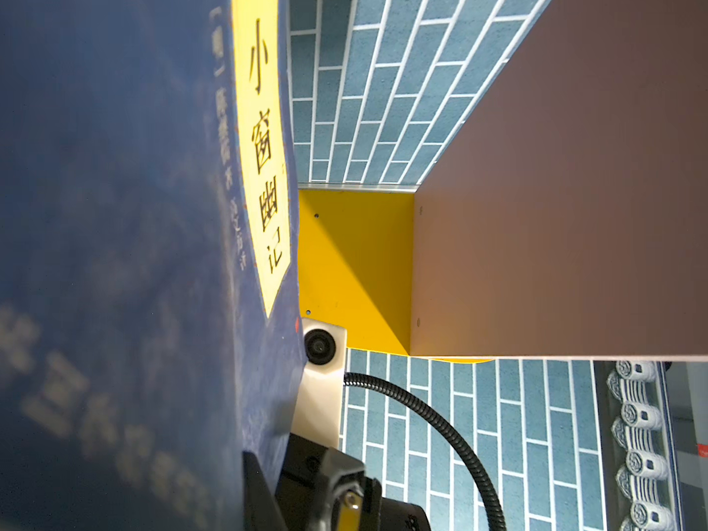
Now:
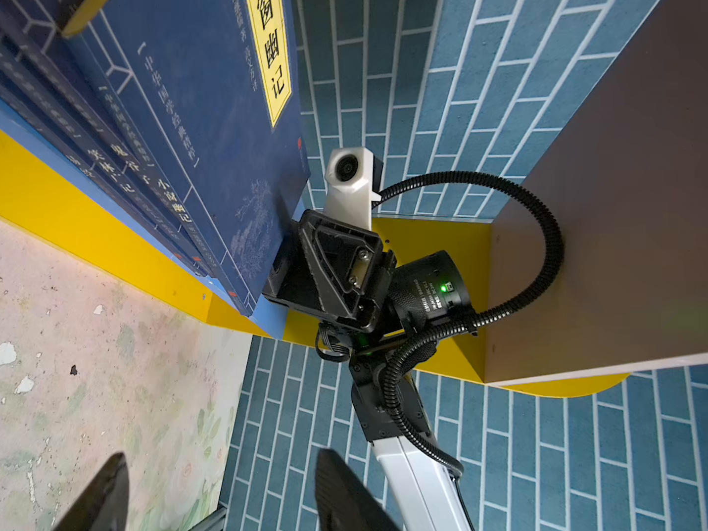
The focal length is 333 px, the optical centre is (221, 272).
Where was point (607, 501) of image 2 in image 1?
[505, 436]
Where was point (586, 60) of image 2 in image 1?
[500, 22]
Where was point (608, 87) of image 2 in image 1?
[531, 47]
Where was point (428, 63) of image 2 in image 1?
[352, 19]
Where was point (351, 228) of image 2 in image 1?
moved
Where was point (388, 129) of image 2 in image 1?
[315, 93]
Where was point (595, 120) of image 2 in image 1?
[517, 84]
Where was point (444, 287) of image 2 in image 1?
moved
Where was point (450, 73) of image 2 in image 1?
[374, 32]
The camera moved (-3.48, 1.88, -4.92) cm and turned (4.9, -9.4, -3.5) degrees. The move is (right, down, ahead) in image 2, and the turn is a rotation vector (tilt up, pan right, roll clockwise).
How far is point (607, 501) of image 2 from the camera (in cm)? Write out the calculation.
In image 1: (505, 436)
Lens distortion: small, but non-square pixels can throw off triangulation
Depth: about 57.9 cm
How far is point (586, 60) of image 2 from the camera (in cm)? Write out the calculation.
In image 1: (500, 22)
Lens distortion: small, but non-square pixels can throw off triangulation
Depth: about 41.8 cm
